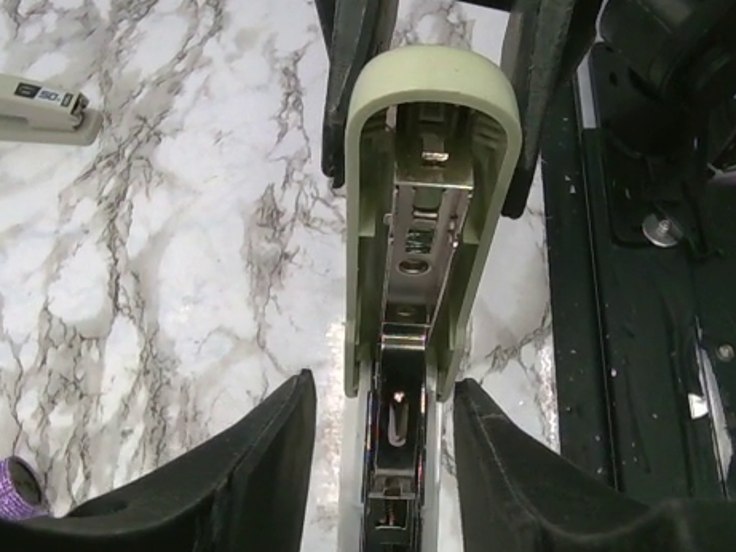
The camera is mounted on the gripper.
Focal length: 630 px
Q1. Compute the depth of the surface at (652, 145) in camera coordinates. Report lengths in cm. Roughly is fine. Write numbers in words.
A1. forty-five centimetres

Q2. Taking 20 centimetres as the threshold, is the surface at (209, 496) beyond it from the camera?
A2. no

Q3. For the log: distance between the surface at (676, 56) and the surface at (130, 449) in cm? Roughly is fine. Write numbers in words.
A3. forty-one centimetres

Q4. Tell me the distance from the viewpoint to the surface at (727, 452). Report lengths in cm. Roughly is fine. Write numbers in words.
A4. thirty-six centimetres

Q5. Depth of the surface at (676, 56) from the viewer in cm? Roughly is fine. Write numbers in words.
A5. thirty-six centimetres

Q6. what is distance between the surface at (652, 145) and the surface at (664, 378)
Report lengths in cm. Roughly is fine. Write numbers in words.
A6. eighteen centimetres

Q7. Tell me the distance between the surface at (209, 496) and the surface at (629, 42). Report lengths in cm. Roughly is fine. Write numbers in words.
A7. forty centimetres

